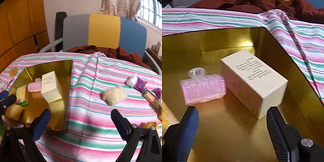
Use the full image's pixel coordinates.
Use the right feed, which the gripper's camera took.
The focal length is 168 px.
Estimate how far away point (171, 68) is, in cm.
30.8
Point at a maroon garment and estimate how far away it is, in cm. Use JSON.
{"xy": [277, 5], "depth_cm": 87.7}
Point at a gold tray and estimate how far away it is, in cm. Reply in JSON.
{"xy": [195, 44], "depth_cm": 33.2}
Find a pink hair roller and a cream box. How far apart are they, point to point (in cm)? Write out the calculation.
Pink hair roller: pixel (202, 90), depth ~ 23.5 cm
Cream box: pixel (252, 82), depth ~ 22.2 cm
Difference in the image plane ~ 7.1 cm
Depth difference = 23.5 - 22.2 = 1.3 cm
Distance = sqrt(difference in the image plane**2 + depth difference**2) = sqrt(7.1**2 + 1.3**2) = 7.2 cm
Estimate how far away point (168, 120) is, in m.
0.202
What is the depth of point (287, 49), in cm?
36.3
